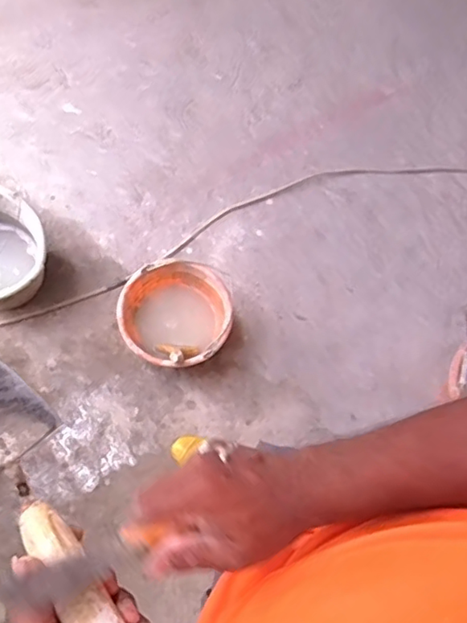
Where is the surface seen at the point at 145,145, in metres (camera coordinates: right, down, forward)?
(-0.239, -0.446, 1.582)

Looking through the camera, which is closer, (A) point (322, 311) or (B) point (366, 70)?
(A) point (322, 311)

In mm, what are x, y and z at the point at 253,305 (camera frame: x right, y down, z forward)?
(49, -13, 1456)

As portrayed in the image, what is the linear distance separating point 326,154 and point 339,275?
34.9 cm

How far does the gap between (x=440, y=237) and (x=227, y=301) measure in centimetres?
61.7

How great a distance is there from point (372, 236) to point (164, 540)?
1266mm

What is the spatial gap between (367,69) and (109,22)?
75.5 cm

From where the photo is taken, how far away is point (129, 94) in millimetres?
1636

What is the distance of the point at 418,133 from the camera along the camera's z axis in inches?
64.65

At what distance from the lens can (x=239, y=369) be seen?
1395 millimetres

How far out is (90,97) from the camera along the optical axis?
1622mm

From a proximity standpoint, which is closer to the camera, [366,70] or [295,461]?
[295,461]

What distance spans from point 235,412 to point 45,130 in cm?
92.3

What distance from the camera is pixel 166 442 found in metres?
1.321

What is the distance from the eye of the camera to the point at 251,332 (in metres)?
1.412

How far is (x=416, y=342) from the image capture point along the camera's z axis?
1450 mm

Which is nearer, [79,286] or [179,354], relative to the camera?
[179,354]

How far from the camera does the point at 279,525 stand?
396 mm

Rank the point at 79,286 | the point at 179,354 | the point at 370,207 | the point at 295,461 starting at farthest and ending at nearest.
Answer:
the point at 370,207
the point at 79,286
the point at 179,354
the point at 295,461

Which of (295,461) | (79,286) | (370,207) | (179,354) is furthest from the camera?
(370,207)

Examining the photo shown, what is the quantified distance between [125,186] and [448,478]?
4.222ft

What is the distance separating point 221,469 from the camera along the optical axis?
0.402 m

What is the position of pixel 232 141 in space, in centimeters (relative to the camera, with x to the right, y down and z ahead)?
(-0.4, -45.8, 159.9)
